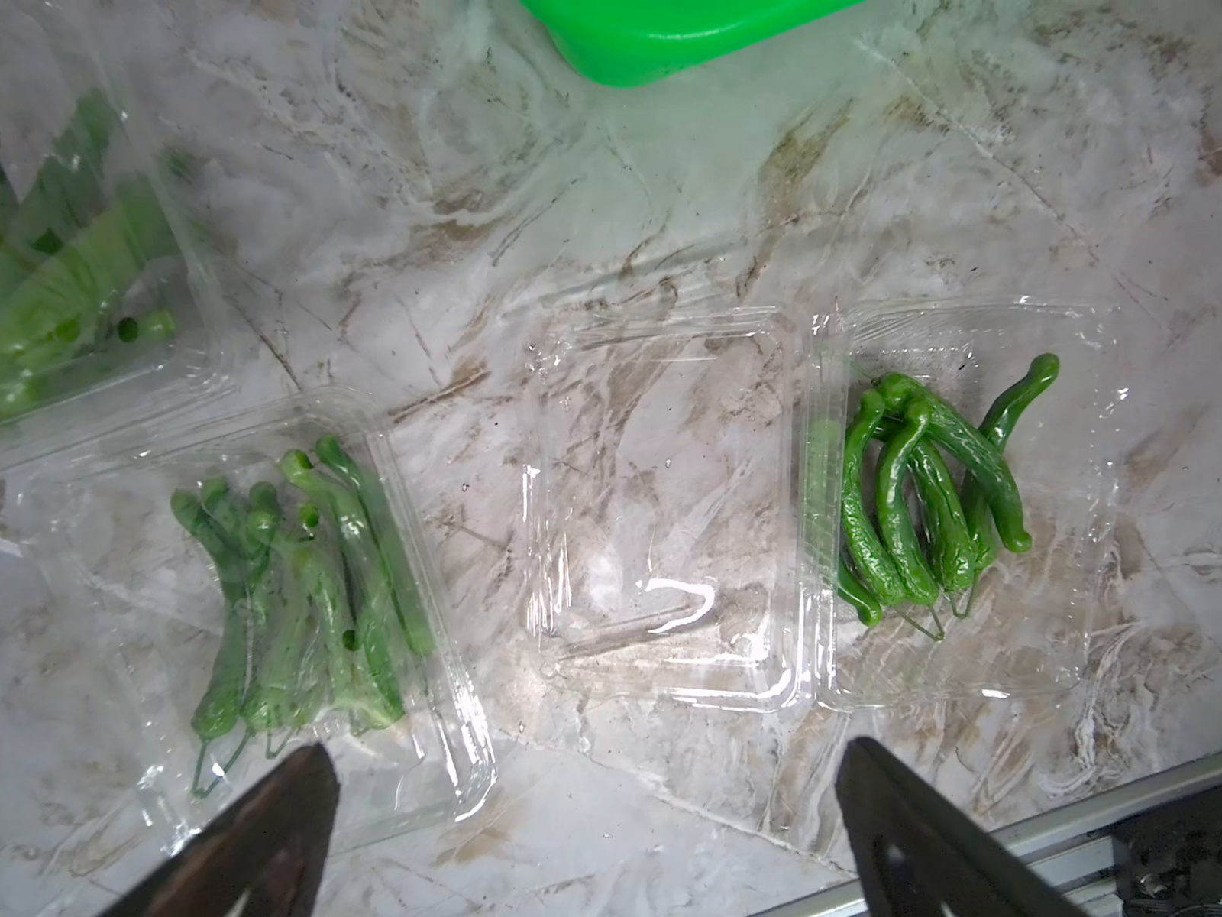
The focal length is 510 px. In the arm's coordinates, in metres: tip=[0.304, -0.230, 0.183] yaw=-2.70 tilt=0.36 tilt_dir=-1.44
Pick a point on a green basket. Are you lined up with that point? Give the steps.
Green basket: at (625, 43)
Where the gripper would land: (553, 535)
Offset right in the picture ≈ 0.021 m
Offset up in the picture ≈ 0.163 m
Picture right, in the arm's axes = (cos(yaw), sin(yaw)) = (cos(-2.70), sin(-2.70)) = (-0.904, -0.427)
Picture up, in the arm's axes = (-sin(yaw), cos(yaw)) = (0.427, -0.904)
Move = offset right * picture right + offset up * picture up = 0.021 * (-0.904, -0.427) + 0.163 * (0.427, -0.904) = (0.051, -0.156) m
Target = tip + move = (0.304, -0.230) + (0.051, -0.156) = (0.355, -0.386) m
Length of the move = sqrt(0.051^2 + (-0.156)^2) = 0.164 m
Lined up (within 0.02 m)? 0.164 >= 0.02, so no
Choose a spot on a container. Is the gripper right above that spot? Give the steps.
Container: at (967, 345)
Where the gripper would land: (553, 535)
Offset right in the picture ≈ 0.218 m
Offset up in the picture ≈ 0.089 m
Picture right, in the arm's axes = (cos(yaw), sin(yaw)) = (cos(-2.70), sin(-2.70)) = (-0.904, -0.427)
Picture up, in the arm's axes = (-sin(yaw), cos(yaw)) = (0.427, -0.904)
Move = offset right * picture right + offset up * picture up = 0.218 * (-0.904, -0.427) + 0.089 * (0.427, -0.904) = (-0.159, -0.174) m
Target = tip + move = (0.304, -0.230) + (-0.159, -0.174) = (0.145, -0.404) m
Length of the move = sqrt((-0.159)^2 + (-0.174)^2) = 0.236 m
Lined up (within 0.02 m)? 0.236 >= 0.02, so no
